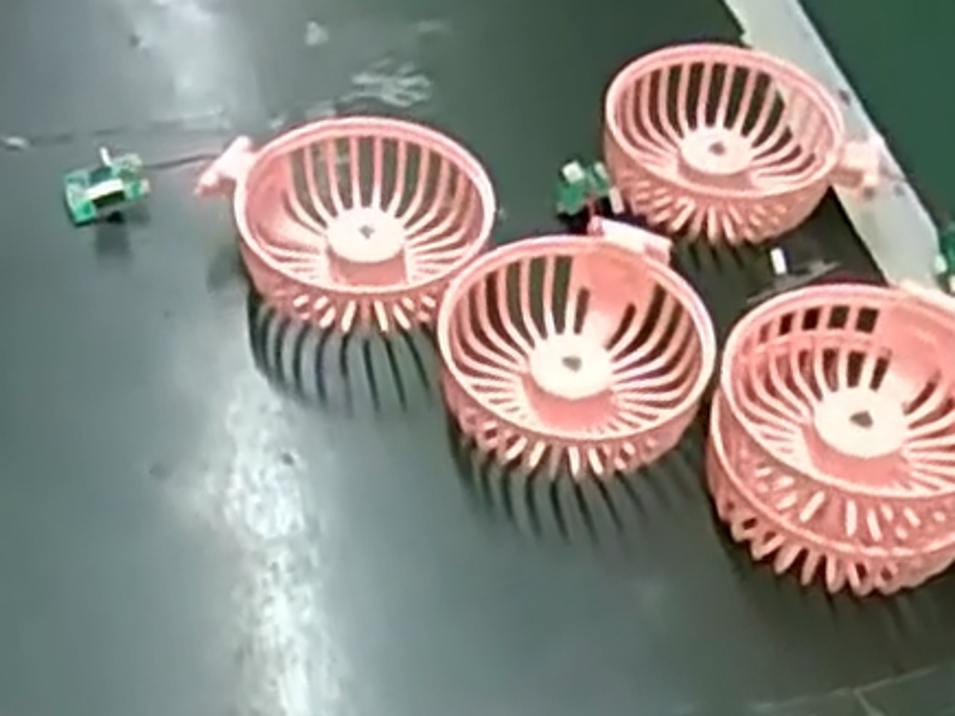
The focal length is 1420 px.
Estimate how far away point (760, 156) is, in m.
0.543
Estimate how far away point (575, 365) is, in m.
0.465
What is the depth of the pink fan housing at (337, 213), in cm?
52.1
